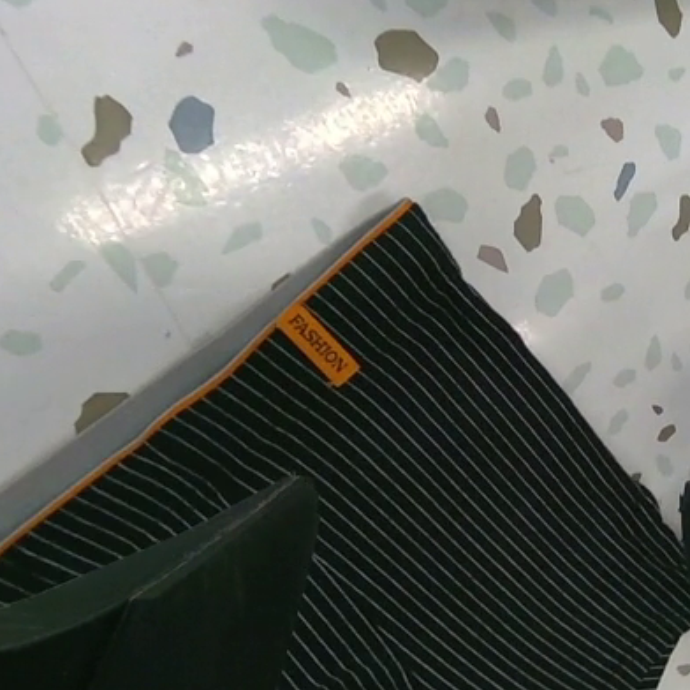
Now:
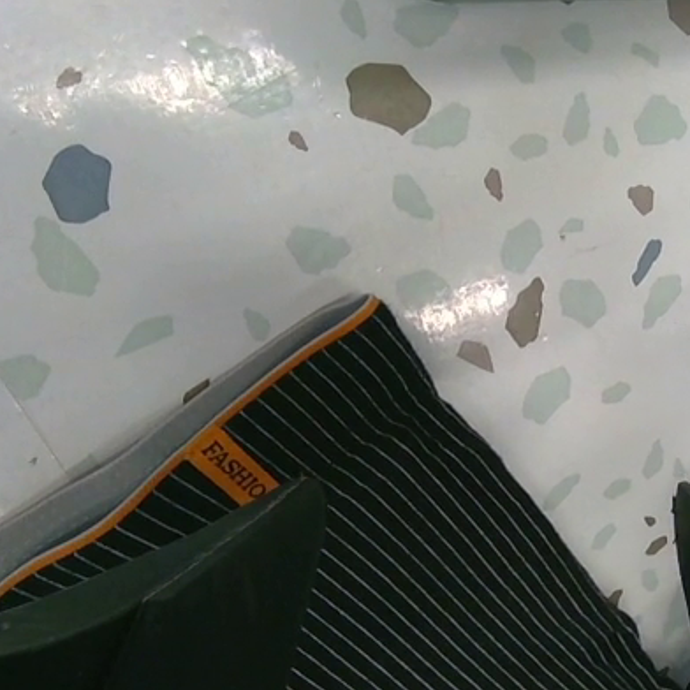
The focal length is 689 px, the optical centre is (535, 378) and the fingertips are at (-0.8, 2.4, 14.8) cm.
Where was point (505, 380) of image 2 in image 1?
[518, 279]
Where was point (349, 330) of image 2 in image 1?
[393, 221]
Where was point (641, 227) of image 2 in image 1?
[616, 152]
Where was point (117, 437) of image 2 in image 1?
[225, 316]
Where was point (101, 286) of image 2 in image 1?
[210, 199]
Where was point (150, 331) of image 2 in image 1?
[245, 234]
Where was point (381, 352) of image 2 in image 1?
[419, 241]
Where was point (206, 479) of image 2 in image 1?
[293, 344]
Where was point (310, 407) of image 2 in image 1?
[367, 290]
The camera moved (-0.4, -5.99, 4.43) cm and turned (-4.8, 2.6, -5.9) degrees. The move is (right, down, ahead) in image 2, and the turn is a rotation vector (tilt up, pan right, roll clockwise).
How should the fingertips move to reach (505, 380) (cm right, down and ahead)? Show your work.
In image 1: (518, 279)
Lens distortion: small
Corrected for the turn = (518, 279) rotated by (4.8, -2.6, 5.9) degrees = (500, 216)
Shift in y = 216 − 380 = -164 px
Pixels from centre = 216 − 378 = -162 px
Depth = (focal length × move down − pixels from centre × move ahead) ÷ shift = (689 × (-5.99) − (-162) × 4.43) ÷ (-164) = (-4127.11 − (-717.66)) ÷ (-164) = -3409.45 ÷ (-164) = 20.8 cm
Right of the camera = (x − centre x) × depth ÷ focal length = (505 − 535) × 20.8 ÷ 689 = -0.9 cm
Down from the camera = (y − centre y) × depth ÷ focal length = (380 − 378) × 20.8 ÷ 689 = 0.1 cm
From the fingertips = (right, down, depth) − fingertips = (-0.9, 0.1, 20.8) − (-0.8, 2.4, 14.8) = (-0.1, -2.3, 6.0) cm
Is that point where the fingertips would close? no
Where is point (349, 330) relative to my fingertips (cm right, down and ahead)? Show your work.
In image 1: (393, 221)
Lens distortion: small
Corrected for the turn = (393, 221) rotated by (4.8, -2.6, 5.9) degrees = (377, 141)
Shift in y = 141 − 330 = -189 px
Pixels from centre = 141 − 378 = -237 px
Depth = (focal length × move down − pixels from centre × move ahead) ÷ shift = (689 × (-5.99) − (-237) × 4.43) ÷ (-189) = (-4127.11 − (-1049.91)) ÷ (-189) = -3077.2 ÷ (-189) = 16.3 cm
Right of the camera = (x − centre x) × depth ÷ focal length = (349 − 535) × 16.3 ÷ 689 = -4.4 cm
Down from the camera = (y − centre y) × depth ÷ focal length = (330 − 378) × 16.3 ÷ 689 = -1.1 cm
From the fingertips = (right, down, depth) − fingertips = (-4.4, -1.1, 16.3) − (-0.8, 2.4, 14.8) = (-3.6, -3.5, 1.5) cm
Is that point where the fingertips would close? no
